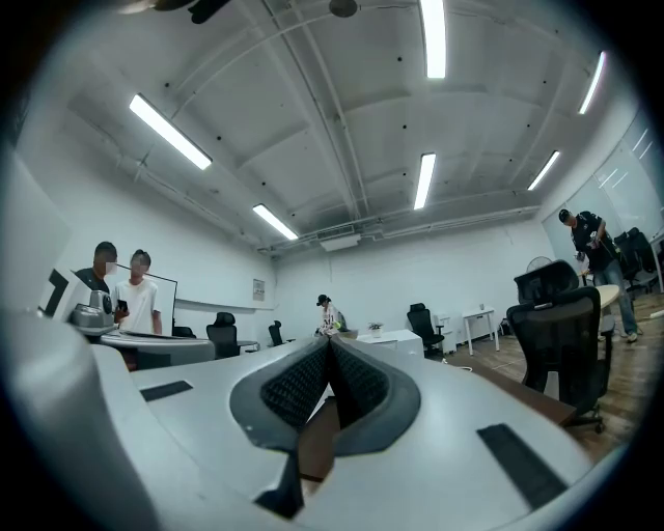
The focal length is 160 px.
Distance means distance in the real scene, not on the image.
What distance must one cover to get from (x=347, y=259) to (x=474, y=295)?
3.33 metres

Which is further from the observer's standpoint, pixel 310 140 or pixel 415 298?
pixel 415 298

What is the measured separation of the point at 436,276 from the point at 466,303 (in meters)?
0.96

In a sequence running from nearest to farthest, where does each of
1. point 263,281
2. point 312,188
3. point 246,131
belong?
point 246,131 < point 312,188 < point 263,281

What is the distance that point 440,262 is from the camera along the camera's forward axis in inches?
133.18

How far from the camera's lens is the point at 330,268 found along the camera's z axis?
4.36 m

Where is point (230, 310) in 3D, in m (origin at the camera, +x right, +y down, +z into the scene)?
(-2.310, 1.078, 3.131)

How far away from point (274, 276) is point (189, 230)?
9.181 feet

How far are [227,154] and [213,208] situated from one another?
1145 millimetres

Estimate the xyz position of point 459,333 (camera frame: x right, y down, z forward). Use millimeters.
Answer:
(2835, 1573, 2780)

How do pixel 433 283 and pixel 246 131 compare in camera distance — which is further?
pixel 433 283

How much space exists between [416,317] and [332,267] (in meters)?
2.47

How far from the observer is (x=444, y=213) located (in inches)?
139.61

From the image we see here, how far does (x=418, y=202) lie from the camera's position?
2.64m

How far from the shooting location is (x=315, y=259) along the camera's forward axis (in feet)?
15.07

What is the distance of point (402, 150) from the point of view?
7.810ft

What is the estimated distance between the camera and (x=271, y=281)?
4.64 m

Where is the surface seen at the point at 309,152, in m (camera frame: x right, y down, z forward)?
(-0.373, -1.810, 2.251)

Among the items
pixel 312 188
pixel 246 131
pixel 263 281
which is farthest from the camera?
pixel 263 281

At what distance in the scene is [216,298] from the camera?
9.184ft

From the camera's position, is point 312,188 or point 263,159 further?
point 312,188

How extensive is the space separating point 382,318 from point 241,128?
4.47 meters

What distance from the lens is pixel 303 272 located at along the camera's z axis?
181.08 inches
